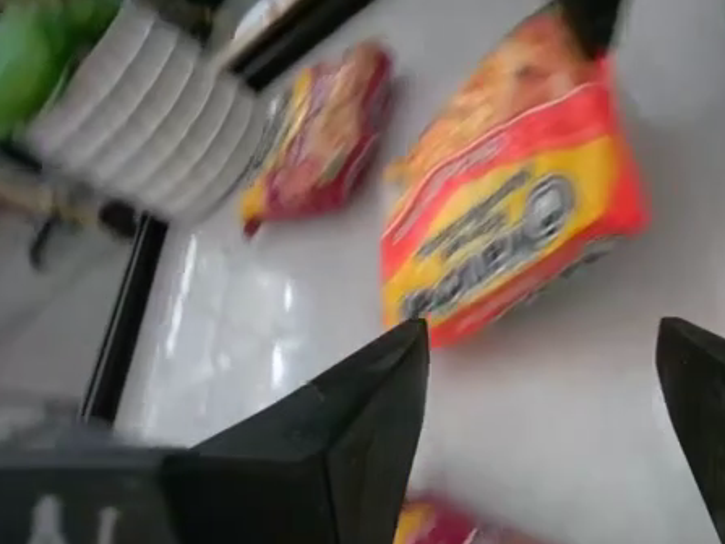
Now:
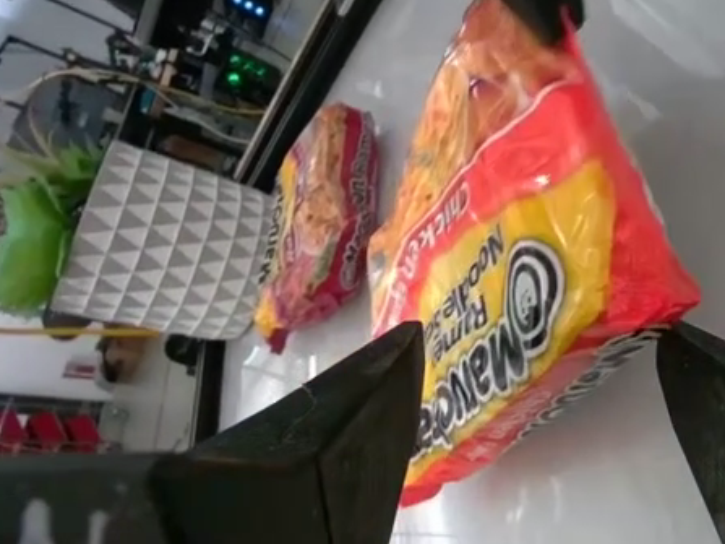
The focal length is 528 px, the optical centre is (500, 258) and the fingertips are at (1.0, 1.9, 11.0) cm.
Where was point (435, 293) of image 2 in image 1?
[458, 206]
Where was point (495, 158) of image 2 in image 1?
[530, 123]
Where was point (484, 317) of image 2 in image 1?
[505, 220]
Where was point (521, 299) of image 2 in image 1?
[539, 211]
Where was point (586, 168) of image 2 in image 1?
[602, 139]
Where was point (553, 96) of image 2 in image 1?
[585, 91]
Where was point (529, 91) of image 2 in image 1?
[566, 85]
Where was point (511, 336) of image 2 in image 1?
[527, 233]
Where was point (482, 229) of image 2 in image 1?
[512, 167]
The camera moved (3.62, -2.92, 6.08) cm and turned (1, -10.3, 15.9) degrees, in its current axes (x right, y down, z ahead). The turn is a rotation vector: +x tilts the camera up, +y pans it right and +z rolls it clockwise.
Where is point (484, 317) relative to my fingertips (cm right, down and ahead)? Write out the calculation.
Match in image 1: (505, 220)
Lens distortion: small
Corrected for the turn = (505, 220) rotated by (-1, 10.3, -15.9) degrees = (590, 215)
Disparity in x = 590 - 484 = 106 px
Pixels from centre = 590 - 500 = 90 px
Depth = (focal length * move right - pixels from centre * move ahead) / disparity = (528 * 3.62 - 90 * 6.08) / 106 = (1911.36 - 547.2) / 106 = 1364.16 / 106 = 12.9 cm
Right of the camera = (x - centre x) * depth / focal length = (484 - 500) * 12.9 / 528 = -0.4 cm
Down from the camera = (y - centre y) * depth / focal length = (317 - 258) * 12.9 / 528 = 1.4 cm
From the fingertips = (right, down, depth) - fingertips = (-0.4, 1.4, 12.9) - (1.0, 1.9, 11.0) = (-1.4, -0.5, 1.9) cm
Would closing now pinch that exact spot? no
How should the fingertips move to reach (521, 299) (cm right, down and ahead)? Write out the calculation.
Match in image 1: (539, 211)
Lens distortion: small
Corrected for the turn = (539, 211) rotated by (-1, 10.3, -15.9) degrees = (622, 197)
Disparity in y = 197 - 299 = -102 px
Pixels from centre = 197 - 258 = -61 px
Depth = (focal length * move down - pixels from centre * move ahead) / disparity = (528 * (-2.92) - (-61) * 6.08) / (-102) = (-1541.76 - (-370.88)) / (-102) = -1170.88 / (-102) = 11.5 cm
Right of the camera = (x - centre x) * depth / focal length = (521 - 500) * 11.5 / 528 = 0.5 cm
Down from the camera = (y - centre y) * depth / focal length = (299 - 258) * 11.5 / 528 = 0.9 cm
From the fingertips = (right, down, depth) - fingertips = (0.5, 0.9, 11.5) - (1.0, 1.9, 11.0) = (-0.5, -1.0, 0.5) cm
Would closing now pinch that exact spot? maybe
